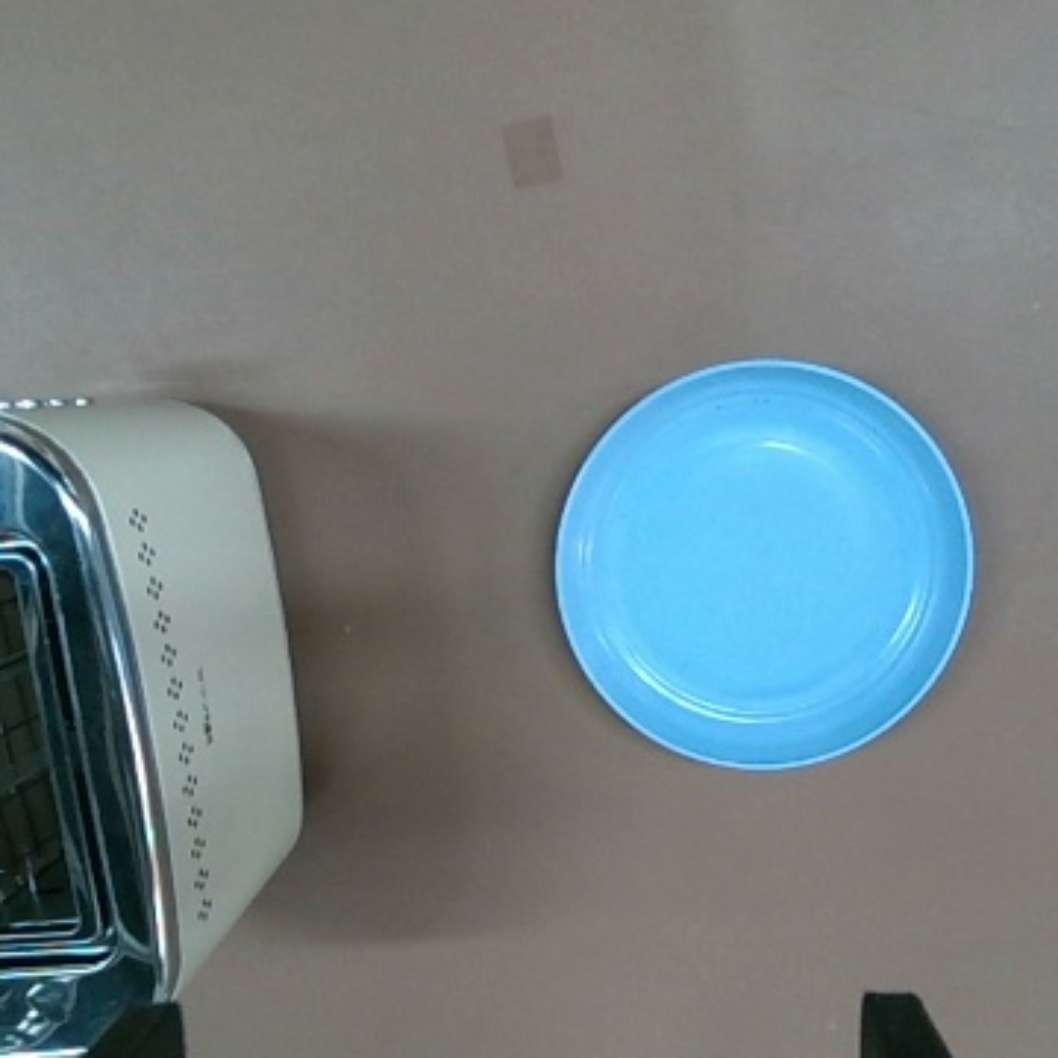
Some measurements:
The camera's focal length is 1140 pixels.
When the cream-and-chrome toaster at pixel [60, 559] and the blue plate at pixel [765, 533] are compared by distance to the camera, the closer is the cream-and-chrome toaster.
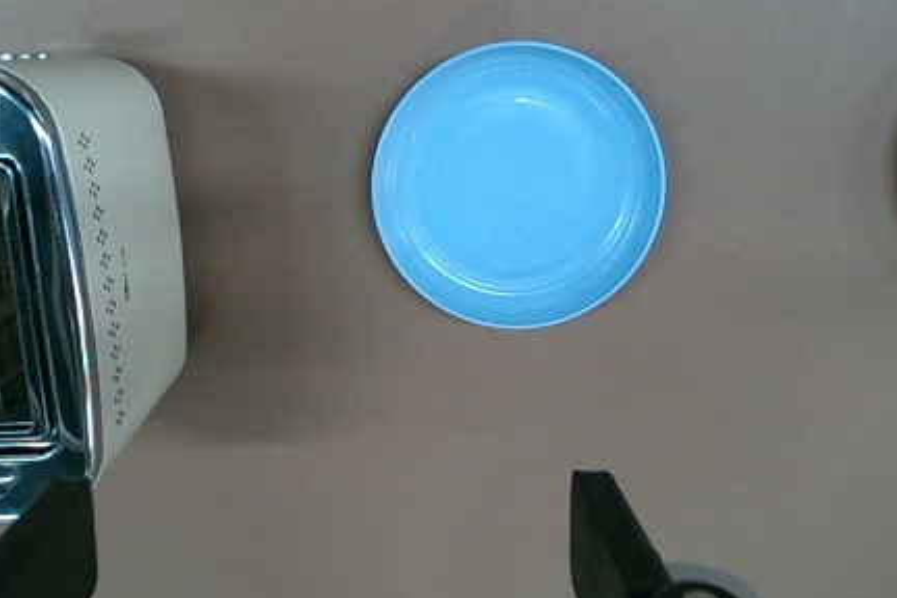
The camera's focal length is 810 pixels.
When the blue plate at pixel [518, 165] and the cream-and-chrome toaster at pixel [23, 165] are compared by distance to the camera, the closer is the cream-and-chrome toaster.
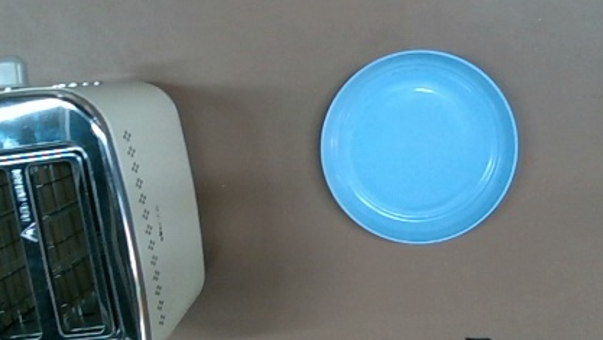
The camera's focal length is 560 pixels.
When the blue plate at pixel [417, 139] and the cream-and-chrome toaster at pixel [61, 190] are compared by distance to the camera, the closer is the cream-and-chrome toaster.
